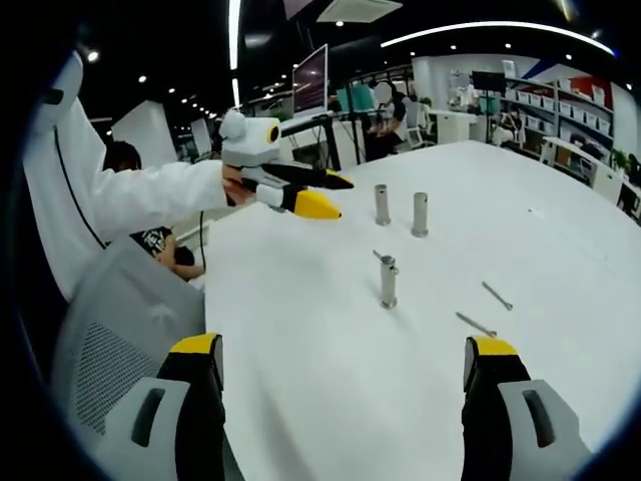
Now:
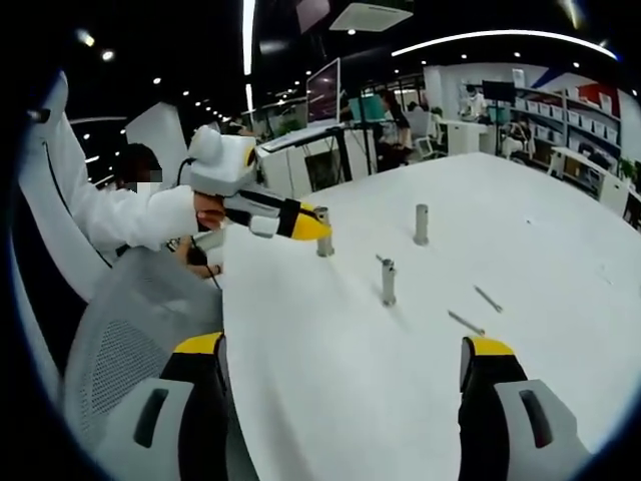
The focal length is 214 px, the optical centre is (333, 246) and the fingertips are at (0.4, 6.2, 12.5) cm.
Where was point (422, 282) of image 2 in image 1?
[424, 278]
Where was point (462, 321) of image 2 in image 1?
[471, 322]
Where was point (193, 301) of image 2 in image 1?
[172, 306]
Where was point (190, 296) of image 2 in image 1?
[169, 301]
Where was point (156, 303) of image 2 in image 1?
[135, 307]
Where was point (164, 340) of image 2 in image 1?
[143, 350]
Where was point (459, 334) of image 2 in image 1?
[464, 335]
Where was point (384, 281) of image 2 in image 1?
[383, 280]
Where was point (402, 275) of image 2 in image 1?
[403, 273]
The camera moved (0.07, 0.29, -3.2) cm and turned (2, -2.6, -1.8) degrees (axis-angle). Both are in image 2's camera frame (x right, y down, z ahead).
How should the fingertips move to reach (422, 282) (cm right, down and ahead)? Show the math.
Same point in image 1: (424, 278)
Lens distortion: small
With the camera's turn undone = (424, 278) rotated by (-2, 2.6, 1.8) degrees = (435, 290)
Shift in x = 435 − 422 = 13 px
Pixels from centre = 435 − 333 = 102 px
Depth = (focal length × move right − pixels from centre × move ahead) / shift = (214 × 0.07 − 102 × (-3.2)) / 13 = (14.98 − (-326.4)) / 13 = 341.38 / 13 = 26.3 cm
Right of the camera ≈ 11.6 cm
Down from the camera ≈ 4.8 cm
Offset = (right, down, depth) − fingertips = (11.6, 4.8, 26.3) − (0.4, 6.2, 12.5) = (11.2, -1.4, 13.8) cm
Would the fingertips close on that exact spot? no
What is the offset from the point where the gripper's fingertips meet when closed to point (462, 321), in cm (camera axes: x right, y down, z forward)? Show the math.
Same point in image 1: (471, 322)
Lens distortion: too large to triangulate
Estimated depth ≈ 20.1 cm
Right of the camera ≈ 14.6 cm
Down from the camera ≈ 8.6 cm
Offset = (right, down, depth) − fingertips = (14.6, 8.6, 20.1) − (0.4, 6.2, 12.5) = (14.2, 2.4, 7.6) cm
Would the fingertips close on that exact spot? no
